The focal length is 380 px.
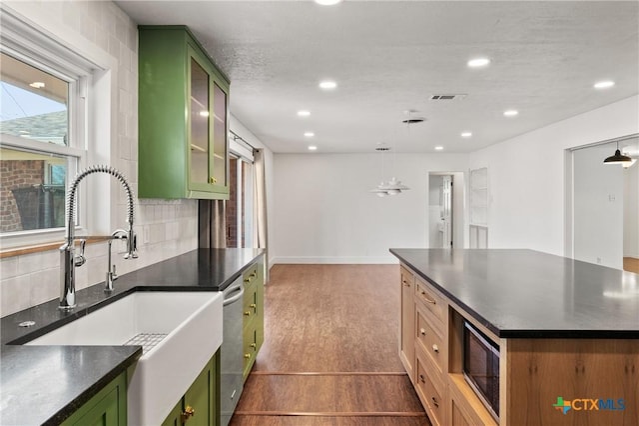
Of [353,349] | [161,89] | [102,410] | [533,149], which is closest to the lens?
[102,410]

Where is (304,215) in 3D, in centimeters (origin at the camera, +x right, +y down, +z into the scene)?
(-36, 6, 891)

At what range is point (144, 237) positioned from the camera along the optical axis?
8.15 feet

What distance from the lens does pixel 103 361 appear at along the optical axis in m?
1.02

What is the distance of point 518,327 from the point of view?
127 cm

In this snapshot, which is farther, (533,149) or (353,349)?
(533,149)

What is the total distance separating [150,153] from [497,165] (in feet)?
22.2

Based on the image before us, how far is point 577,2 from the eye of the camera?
2.17m

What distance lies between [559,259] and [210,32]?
9.92 ft

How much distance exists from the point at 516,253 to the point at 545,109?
2385mm

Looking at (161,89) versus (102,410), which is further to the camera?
(161,89)

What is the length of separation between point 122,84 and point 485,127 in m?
5.18

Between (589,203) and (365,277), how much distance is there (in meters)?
3.71

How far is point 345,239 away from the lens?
8922 mm

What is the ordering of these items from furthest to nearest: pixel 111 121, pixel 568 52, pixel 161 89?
1. pixel 568 52
2. pixel 161 89
3. pixel 111 121

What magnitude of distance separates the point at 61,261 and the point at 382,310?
4.11 m

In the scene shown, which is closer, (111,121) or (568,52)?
(111,121)

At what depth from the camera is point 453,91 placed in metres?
3.90

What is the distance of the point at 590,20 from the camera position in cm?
238

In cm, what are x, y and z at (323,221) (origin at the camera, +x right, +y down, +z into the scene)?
(10, 20, 891)

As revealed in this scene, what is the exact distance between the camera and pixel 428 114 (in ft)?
16.2

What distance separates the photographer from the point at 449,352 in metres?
1.87

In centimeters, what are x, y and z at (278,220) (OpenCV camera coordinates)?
(-97, 18, 895)
